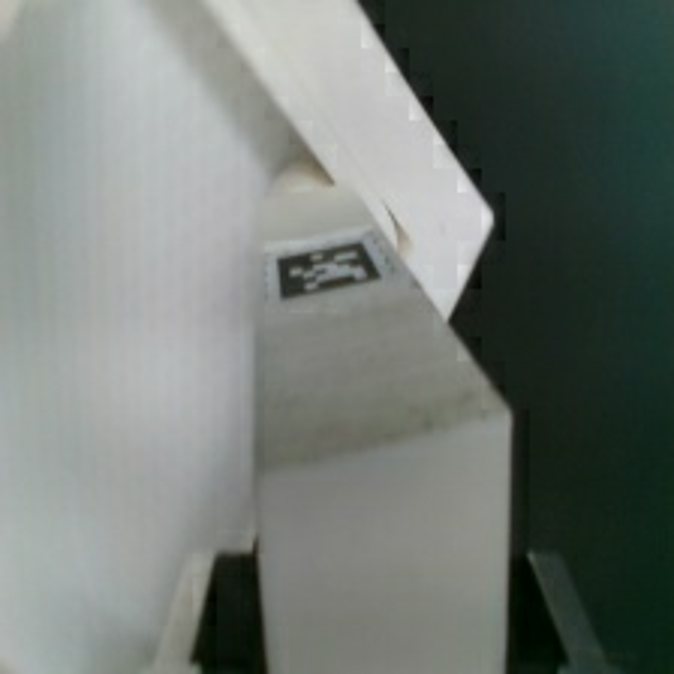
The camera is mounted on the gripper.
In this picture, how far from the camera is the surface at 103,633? 20.0 centimetres
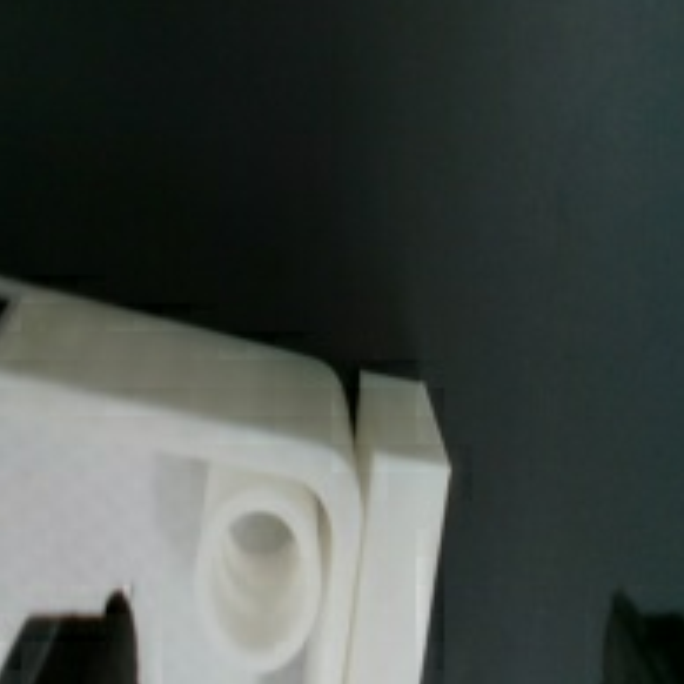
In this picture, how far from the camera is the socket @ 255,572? 16.5 centimetres
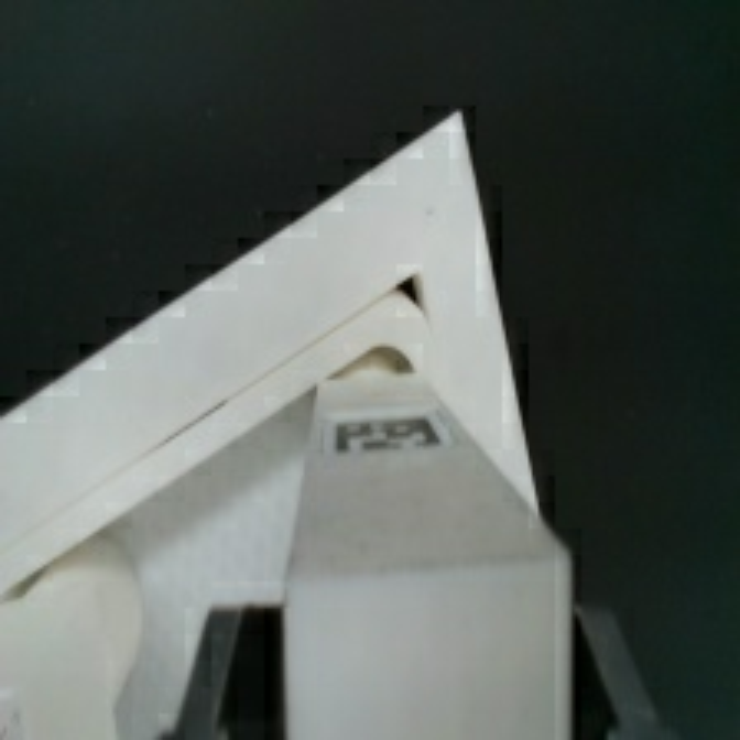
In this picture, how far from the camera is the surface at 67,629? 14.2 centimetres
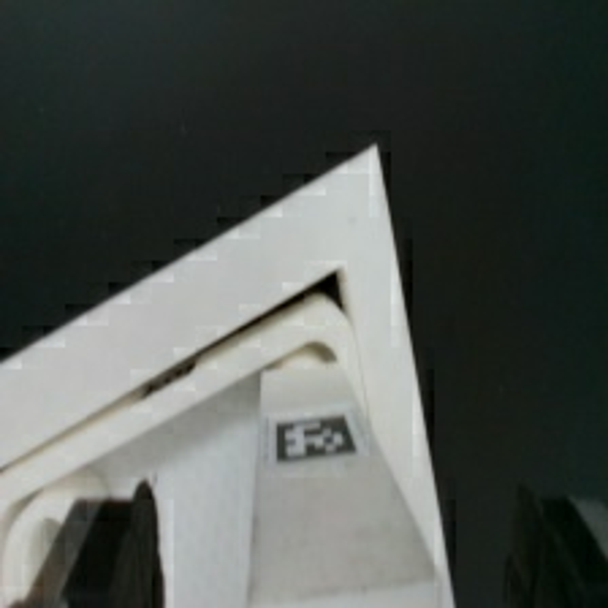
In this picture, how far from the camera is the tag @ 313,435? 11.7 centimetres
